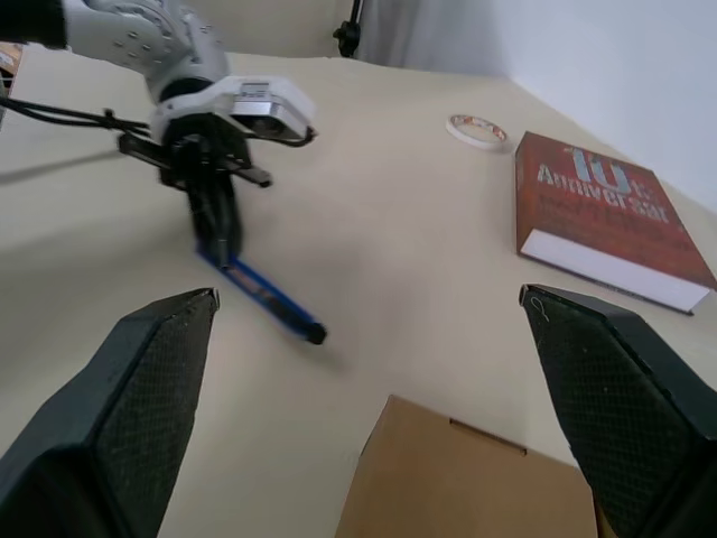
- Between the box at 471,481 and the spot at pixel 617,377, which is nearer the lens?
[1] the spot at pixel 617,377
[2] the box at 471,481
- 1
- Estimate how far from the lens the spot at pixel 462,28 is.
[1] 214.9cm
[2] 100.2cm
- 2
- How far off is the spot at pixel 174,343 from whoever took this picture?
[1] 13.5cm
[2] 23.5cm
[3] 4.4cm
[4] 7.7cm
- 4
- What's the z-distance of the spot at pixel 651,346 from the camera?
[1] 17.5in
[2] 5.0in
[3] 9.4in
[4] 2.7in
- 4
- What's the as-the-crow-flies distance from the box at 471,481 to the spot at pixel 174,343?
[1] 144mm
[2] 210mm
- 1
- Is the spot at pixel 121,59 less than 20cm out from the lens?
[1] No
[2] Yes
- 1
